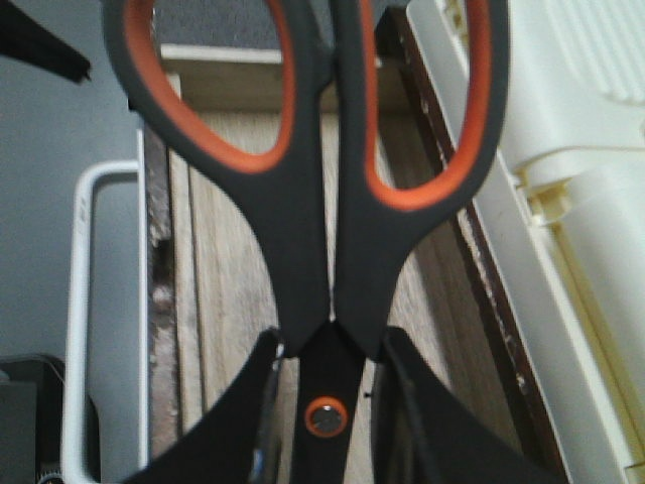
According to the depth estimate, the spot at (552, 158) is twenty-one centimetres from the camera.
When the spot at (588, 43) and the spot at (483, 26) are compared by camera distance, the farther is the spot at (588, 43).
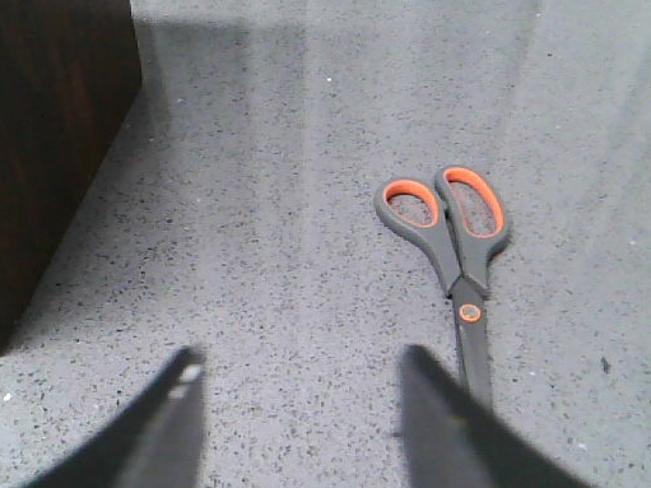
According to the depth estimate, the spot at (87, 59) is thirty-seven centimetres from the camera.
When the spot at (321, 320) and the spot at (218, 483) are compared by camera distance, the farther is the spot at (321, 320).
